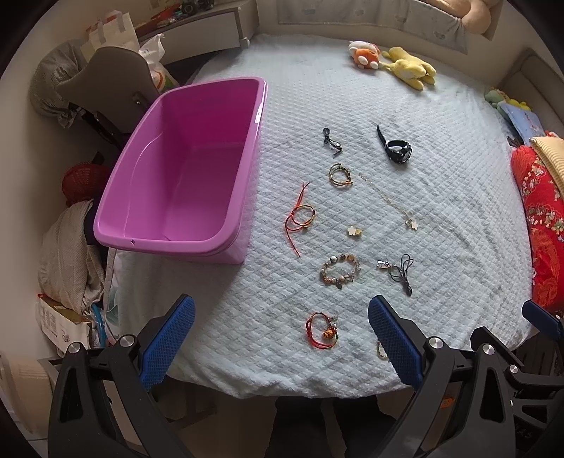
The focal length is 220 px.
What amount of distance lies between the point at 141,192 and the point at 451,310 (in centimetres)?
68.4

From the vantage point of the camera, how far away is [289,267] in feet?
1.291

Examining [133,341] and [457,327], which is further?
[457,327]

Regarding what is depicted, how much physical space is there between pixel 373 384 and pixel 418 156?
0.559m

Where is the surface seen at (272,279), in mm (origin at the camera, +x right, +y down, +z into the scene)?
(-17, 80, 387)

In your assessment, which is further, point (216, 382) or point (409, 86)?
point (409, 86)

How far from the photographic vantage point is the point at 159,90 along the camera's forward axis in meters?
0.609

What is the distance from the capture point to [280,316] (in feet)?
1.194

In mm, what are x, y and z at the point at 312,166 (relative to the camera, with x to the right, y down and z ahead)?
(69, -157, 471)

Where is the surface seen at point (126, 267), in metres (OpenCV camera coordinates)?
(-0.355, 0.073, 0.396)

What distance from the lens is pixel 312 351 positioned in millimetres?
339

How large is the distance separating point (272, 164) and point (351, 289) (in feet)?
1.049

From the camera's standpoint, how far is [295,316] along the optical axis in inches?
14.31

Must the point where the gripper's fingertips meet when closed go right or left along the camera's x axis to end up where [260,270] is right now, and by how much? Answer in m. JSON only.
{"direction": "left", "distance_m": 0.040}

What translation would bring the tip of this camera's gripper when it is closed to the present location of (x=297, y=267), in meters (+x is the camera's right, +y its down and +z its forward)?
(0.029, 0.023, 0.263)

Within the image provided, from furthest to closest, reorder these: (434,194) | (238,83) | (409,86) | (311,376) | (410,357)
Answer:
(409,86) → (434,194) → (238,83) → (311,376) → (410,357)

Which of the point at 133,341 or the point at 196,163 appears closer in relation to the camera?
the point at 133,341

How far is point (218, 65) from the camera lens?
0.672 m

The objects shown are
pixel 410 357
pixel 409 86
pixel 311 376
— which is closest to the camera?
pixel 410 357

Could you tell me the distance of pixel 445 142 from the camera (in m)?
0.495

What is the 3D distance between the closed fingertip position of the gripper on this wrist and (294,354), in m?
0.271

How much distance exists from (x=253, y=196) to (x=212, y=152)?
202 mm

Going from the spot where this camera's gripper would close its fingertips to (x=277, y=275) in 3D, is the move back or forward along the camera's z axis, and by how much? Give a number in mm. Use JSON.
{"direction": "forward", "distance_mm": 259}

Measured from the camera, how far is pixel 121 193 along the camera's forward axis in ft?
0.973

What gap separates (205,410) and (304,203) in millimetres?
1086

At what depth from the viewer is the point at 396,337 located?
0.266ft

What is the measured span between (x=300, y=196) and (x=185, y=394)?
1087 millimetres
